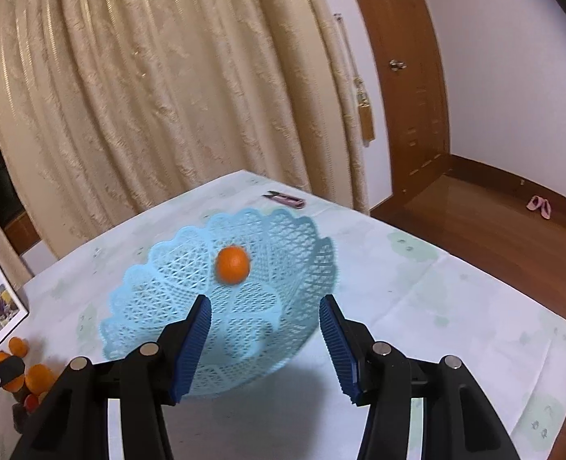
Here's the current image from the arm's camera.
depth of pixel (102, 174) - 610 millimetres.
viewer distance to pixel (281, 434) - 123 millimetres.
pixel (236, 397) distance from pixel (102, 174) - 751 millimetres.
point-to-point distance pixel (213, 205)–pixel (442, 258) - 383 millimetres.
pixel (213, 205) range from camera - 454 millimetres.
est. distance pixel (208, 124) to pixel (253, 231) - 616 millimetres.
